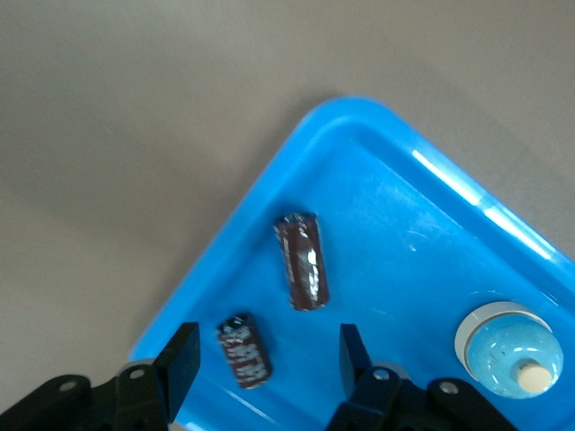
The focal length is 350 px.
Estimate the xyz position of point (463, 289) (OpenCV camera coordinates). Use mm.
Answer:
(123, 50, 246)

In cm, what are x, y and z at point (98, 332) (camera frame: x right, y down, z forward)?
(-15.2, 9.0, 27.3)

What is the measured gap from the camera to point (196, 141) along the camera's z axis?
23.4 cm

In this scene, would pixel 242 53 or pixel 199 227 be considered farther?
pixel 199 227

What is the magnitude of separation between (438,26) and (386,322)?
20.0cm

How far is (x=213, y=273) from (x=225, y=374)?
10.3 cm

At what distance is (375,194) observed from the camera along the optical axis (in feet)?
0.766

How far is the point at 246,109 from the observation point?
0.228m

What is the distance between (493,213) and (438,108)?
7.5 cm

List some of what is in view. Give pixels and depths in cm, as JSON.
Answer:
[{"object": "tray", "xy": [269, 202], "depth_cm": 21.2}]

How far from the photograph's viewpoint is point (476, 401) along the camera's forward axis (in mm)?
98

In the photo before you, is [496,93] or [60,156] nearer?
[496,93]

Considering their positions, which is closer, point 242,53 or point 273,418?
point 242,53

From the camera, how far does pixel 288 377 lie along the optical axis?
271 mm

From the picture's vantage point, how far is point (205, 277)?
220 millimetres

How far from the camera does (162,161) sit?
0.784 feet

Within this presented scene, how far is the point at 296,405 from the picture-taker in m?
0.277

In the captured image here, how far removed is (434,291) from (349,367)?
0.146 m
